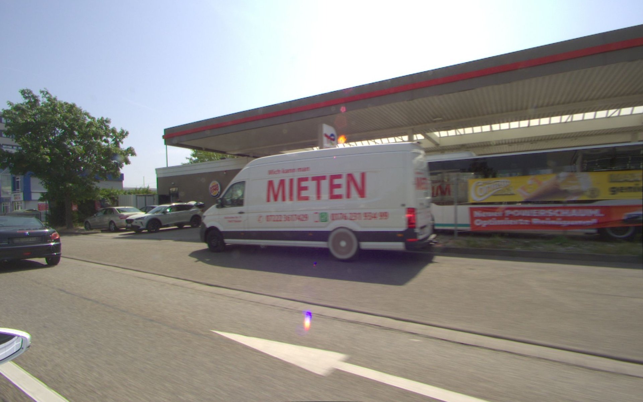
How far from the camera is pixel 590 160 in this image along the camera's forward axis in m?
9.99

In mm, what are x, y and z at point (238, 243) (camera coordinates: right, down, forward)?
(-2486, 1046, 9793)

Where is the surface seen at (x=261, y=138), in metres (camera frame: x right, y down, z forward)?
(-3.39, -3.70, 18.48)

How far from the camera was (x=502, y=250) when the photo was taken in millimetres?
8363

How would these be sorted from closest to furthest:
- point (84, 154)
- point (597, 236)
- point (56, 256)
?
1. point (56, 256)
2. point (597, 236)
3. point (84, 154)

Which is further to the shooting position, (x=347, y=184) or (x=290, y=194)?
(x=290, y=194)

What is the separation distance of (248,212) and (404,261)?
4527mm

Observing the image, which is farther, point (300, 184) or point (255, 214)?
point (255, 214)

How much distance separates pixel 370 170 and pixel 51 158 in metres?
18.9

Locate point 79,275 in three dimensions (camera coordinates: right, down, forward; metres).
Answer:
(-5.91, 1.61, 8.01)

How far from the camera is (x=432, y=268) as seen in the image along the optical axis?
7383mm

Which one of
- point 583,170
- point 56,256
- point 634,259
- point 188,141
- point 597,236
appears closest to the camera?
point 634,259

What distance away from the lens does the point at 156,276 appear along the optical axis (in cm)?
774

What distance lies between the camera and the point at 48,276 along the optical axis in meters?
8.40

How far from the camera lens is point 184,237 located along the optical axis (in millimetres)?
15845

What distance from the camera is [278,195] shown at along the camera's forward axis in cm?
902

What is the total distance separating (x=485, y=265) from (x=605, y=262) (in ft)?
8.16

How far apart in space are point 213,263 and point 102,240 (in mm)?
10614

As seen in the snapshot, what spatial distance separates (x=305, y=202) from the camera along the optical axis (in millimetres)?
8596

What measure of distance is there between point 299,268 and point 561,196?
7.40 m

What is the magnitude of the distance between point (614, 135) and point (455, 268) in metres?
19.8

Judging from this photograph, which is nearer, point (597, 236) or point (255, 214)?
point (255, 214)

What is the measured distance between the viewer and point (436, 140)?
2184 cm
